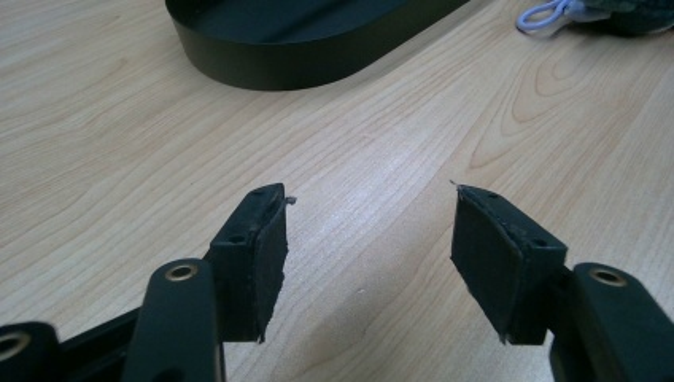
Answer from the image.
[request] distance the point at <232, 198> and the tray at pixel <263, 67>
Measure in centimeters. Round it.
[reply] 8 cm.
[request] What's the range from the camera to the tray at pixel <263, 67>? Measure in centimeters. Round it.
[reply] 20 cm.
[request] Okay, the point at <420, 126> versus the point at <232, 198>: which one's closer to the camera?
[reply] The point at <232, 198>.
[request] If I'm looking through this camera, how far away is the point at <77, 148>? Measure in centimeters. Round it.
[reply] 18 cm.
